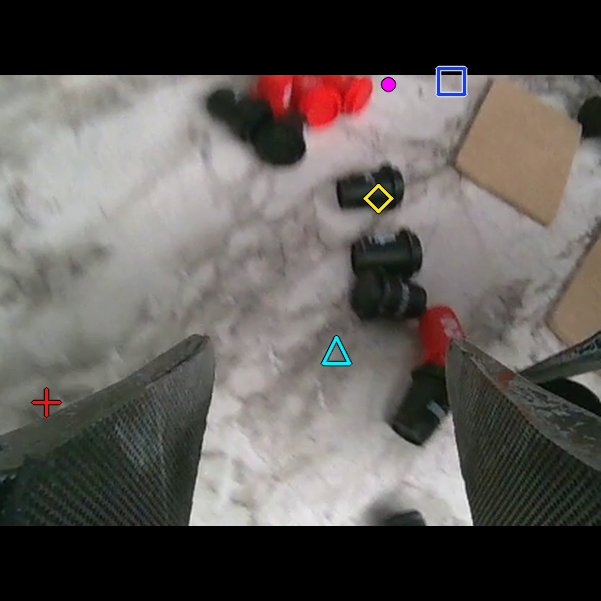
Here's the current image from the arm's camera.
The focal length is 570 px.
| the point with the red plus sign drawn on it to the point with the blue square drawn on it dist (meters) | 0.445 |
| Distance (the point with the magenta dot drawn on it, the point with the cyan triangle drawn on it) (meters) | 0.272 |
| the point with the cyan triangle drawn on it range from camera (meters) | 0.361 |
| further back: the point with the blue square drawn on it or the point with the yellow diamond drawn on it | point with the blue square drawn on it |
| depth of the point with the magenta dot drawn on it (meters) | 0.500 |
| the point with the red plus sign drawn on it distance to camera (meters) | 0.304 |
